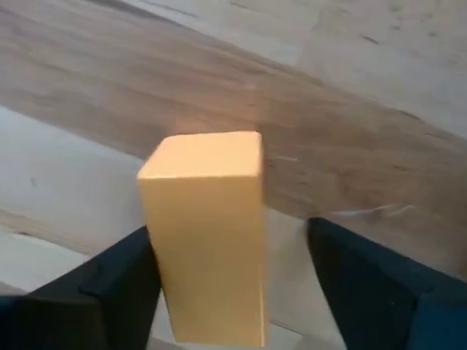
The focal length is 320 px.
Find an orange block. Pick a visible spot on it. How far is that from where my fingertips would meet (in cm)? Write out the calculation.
Where the fingertips would meet: at (243, 230), depth ≈ 10.9 cm
Orange block: at (199, 175), depth ≈ 7.5 cm
Forward = object depth − fingertip depth = 7.5 − 10.9 = -3.4 cm
Right of the fingertips ≈ -1.4 cm
Down from the fingertips ≈ -1.9 cm
Distance = √(forward² + right² + down²) = √((-3.4)² + (-1.4)² + (-1.9)²) = 4.1 cm
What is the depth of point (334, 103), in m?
0.089
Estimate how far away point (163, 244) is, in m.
0.085
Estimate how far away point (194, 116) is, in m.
0.098
